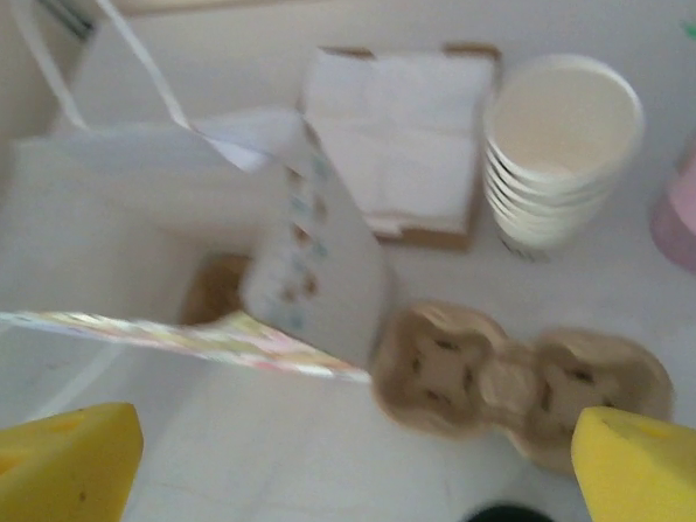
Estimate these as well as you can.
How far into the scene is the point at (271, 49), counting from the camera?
0.642 m.
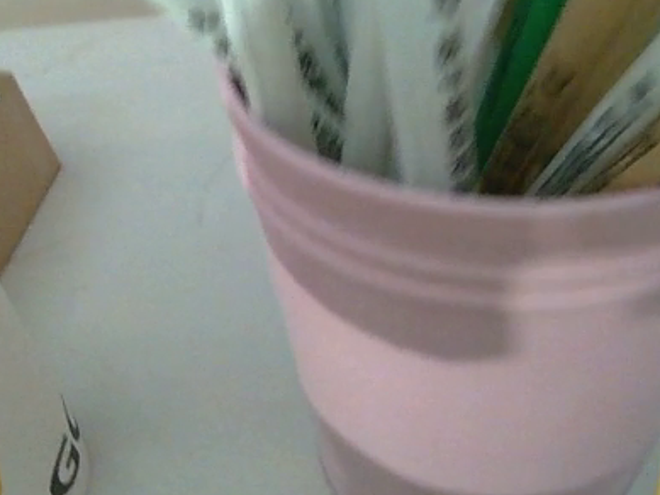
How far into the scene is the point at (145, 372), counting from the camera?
0.263 m.
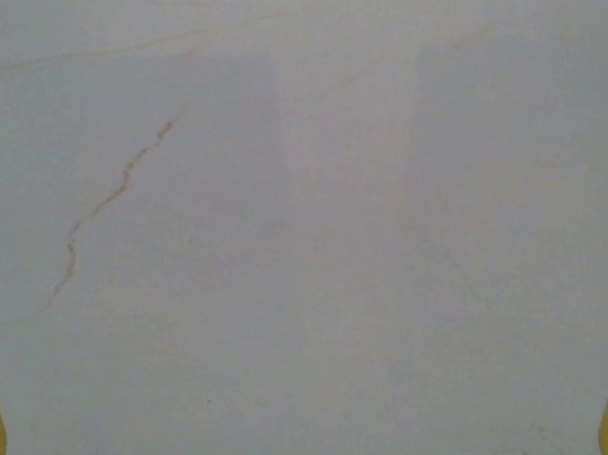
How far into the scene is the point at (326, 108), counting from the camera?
0.249 m.
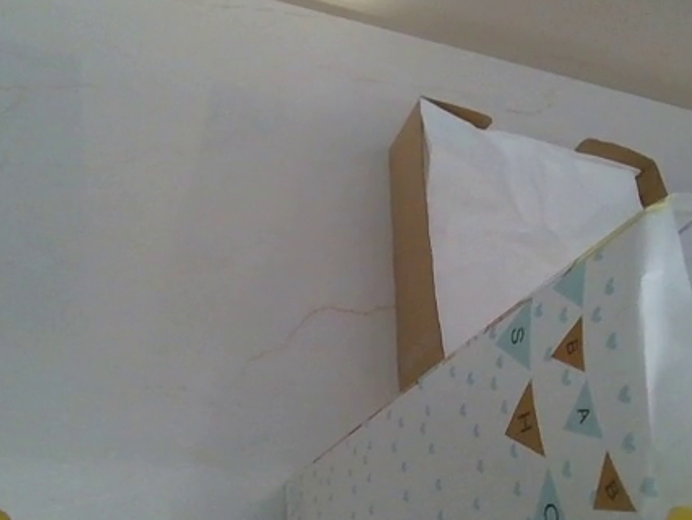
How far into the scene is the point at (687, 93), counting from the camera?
0.707 m.
